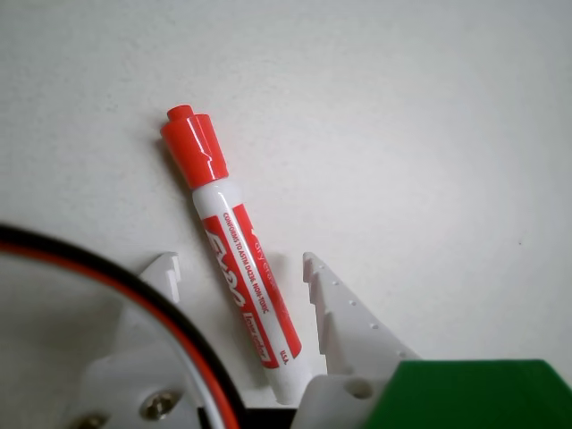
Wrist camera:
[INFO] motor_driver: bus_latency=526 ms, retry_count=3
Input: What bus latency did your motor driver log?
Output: 526 ms
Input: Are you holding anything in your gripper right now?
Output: No, I don't appear to be holding anything.
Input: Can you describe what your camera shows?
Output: A red and white Expo marker with a red cap lies on a plain pale surface, with pale gripper fingers, a curved black and red edge and a green shape at the bottom of the view.
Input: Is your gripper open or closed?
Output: My gripper is open.
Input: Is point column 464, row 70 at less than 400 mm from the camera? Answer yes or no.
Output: Yes
